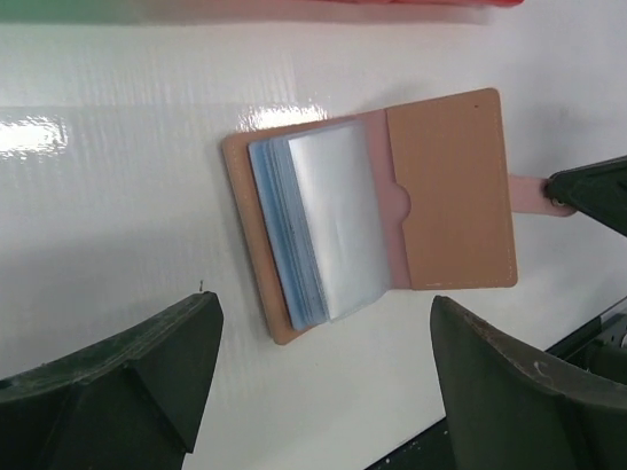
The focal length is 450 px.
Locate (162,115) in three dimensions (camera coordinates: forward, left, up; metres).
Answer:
(0.195, 0.065, 0.051)

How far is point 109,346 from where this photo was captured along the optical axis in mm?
96

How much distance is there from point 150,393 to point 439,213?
0.592ft

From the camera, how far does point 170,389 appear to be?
10.8 centimetres

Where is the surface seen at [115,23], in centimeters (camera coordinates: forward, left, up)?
(18.4, 7.9, 8.4)

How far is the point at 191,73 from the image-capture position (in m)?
0.20

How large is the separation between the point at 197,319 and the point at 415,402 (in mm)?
212

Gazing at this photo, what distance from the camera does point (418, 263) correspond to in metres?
0.25

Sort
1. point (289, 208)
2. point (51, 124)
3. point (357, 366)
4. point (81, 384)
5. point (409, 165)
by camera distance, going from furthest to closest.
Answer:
point (357, 366)
point (409, 165)
point (289, 208)
point (51, 124)
point (81, 384)

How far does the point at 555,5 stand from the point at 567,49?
40mm

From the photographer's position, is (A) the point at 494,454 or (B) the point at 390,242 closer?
(A) the point at 494,454

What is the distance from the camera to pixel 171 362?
0.357 feet

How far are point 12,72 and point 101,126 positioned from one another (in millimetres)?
32

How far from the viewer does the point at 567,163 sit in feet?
1.29

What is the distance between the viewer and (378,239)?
0.25 m

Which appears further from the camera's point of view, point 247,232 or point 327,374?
point 327,374

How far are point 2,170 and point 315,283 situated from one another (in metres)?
0.13

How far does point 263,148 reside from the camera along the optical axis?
0.21 meters

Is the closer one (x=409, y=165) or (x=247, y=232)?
(x=247, y=232)

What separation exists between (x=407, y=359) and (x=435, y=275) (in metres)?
0.07

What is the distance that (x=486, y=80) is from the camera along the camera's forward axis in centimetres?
32.0

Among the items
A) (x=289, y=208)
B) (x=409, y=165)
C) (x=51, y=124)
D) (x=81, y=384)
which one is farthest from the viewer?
(x=409, y=165)

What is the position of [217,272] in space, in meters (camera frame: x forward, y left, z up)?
(0.211, 0.045, -0.017)
